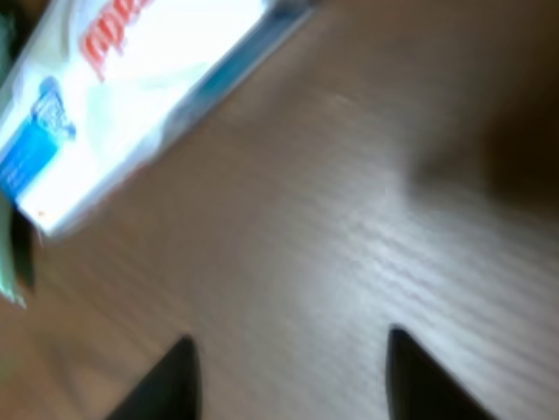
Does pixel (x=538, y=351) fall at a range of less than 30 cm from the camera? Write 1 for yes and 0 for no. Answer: 1
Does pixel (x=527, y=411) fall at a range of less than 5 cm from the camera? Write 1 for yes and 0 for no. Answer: 0
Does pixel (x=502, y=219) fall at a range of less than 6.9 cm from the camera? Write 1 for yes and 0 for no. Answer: 0
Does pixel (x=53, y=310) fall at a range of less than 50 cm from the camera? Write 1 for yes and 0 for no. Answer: 1
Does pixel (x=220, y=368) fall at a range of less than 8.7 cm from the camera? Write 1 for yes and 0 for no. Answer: 0
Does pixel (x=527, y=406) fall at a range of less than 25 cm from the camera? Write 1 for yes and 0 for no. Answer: 1
